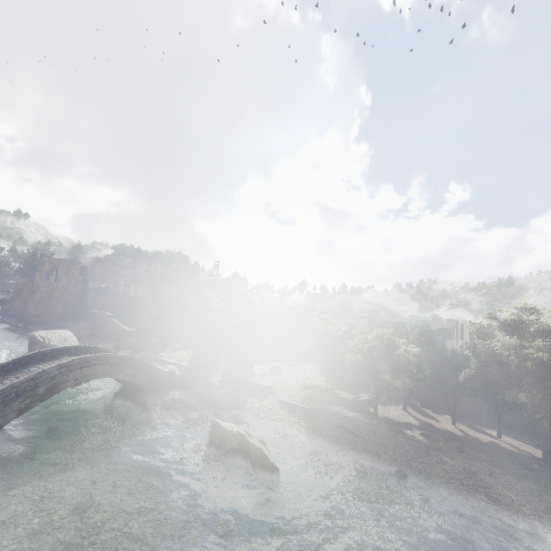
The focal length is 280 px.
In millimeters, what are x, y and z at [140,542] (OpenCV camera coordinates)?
(-5376, 10666, 10992)

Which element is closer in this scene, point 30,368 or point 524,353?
point 30,368

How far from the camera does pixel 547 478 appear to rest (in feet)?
63.9

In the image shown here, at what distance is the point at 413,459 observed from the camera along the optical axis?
65.4ft

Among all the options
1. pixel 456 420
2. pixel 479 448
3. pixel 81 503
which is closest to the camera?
pixel 81 503

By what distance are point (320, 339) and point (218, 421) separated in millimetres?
17883

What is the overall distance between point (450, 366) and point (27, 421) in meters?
35.3

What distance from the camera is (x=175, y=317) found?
43.7 m

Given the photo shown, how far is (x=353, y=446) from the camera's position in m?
20.8

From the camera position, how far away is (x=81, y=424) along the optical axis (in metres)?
19.4

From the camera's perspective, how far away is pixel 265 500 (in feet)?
46.2

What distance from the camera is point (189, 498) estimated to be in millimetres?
13867

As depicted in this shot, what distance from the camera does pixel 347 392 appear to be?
3309 centimetres

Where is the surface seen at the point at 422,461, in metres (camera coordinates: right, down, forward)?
(10.56, 13.34, 19.81)

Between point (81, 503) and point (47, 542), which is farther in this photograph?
point (81, 503)

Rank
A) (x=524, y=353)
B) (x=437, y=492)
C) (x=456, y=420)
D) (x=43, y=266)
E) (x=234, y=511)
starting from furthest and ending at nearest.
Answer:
(x=43, y=266) > (x=456, y=420) > (x=524, y=353) > (x=437, y=492) > (x=234, y=511)

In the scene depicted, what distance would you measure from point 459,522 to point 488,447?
1142 cm

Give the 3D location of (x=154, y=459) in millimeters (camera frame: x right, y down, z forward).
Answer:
(-7382, 11217, 16812)

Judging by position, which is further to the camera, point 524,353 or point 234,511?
point 524,353

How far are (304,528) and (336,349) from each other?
2203 cm

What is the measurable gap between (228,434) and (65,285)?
45553 millimetres

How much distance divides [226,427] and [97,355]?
986 cm

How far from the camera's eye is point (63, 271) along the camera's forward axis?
157ft
